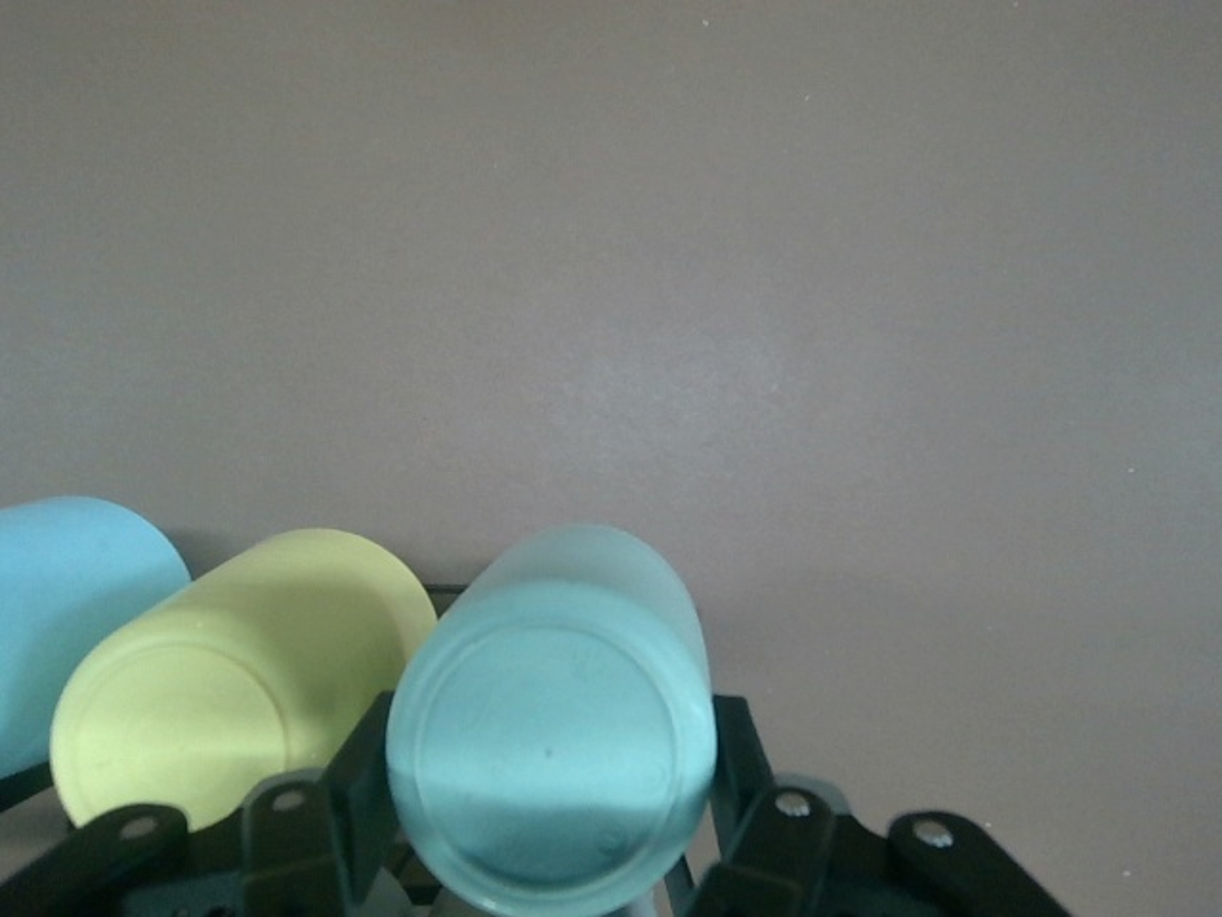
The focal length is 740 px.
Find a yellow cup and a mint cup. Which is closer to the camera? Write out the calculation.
Yellow cup: pixel (239, 677), depth ≈ 15.3 cm
Mint cup: pixel (556, 736), depth ≈ 12.2 cm
Comparison: 12.2 < 15.3
Closer to the camera: mint cup
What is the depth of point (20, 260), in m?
0.312
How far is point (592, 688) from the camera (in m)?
0.122
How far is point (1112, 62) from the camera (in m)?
0.351
